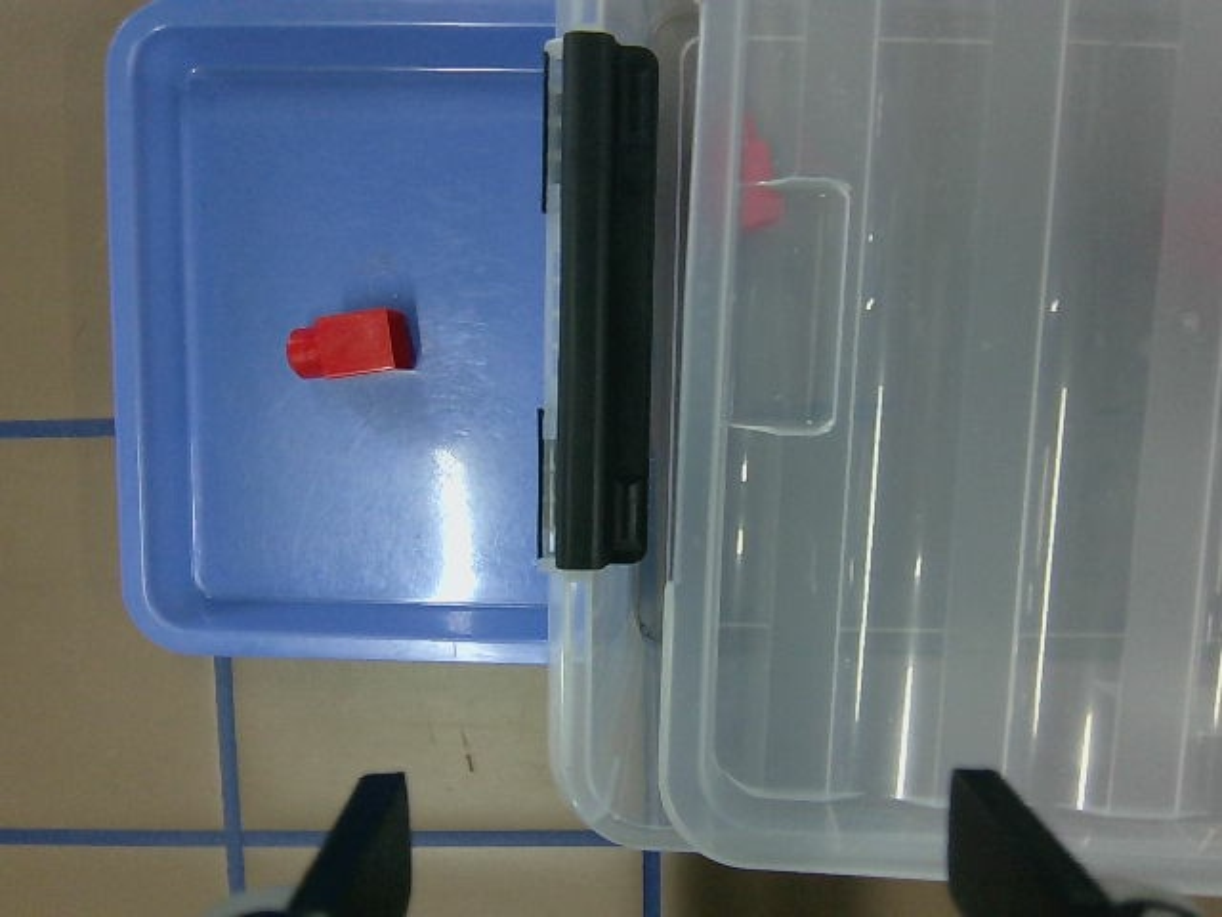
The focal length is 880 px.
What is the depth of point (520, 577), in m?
0.486
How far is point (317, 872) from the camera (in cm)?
11.3
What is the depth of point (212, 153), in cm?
47.0
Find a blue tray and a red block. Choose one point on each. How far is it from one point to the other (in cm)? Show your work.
Blue tray: pixel (325, 157), depth: about 46.8 cm
Red block: pixel (354, 342), depth: about 45.1 cm
Gap in the image plane: about 10.3 cm
Depth gap = 46.8 - 45.1 = 1.7 cm
Total distance = sqrt(gap in the image plane^2 + depth gap^2) = sqrt(10.3^2 + 1.7^2) = 10.4 cm
